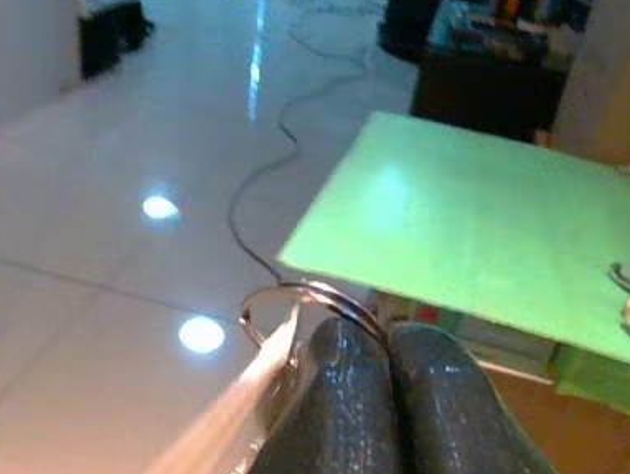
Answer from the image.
### What's the distance from my viewpoint to the surface at column 546, row 385 in centimetres?
52.9 cm

### Report the depth value at the surface at column 409, row 124. In centimetres, please.
88.6 cm

### is the surface at column 419, row 309 more distant from the lens than the surface at column 607, row 65
Return a boolean.
false

### Which is farther from the spot the photo was taken from, the surface at column 625, row 279 or the surface at column 464, row 355?
the surface at column 625, row 279

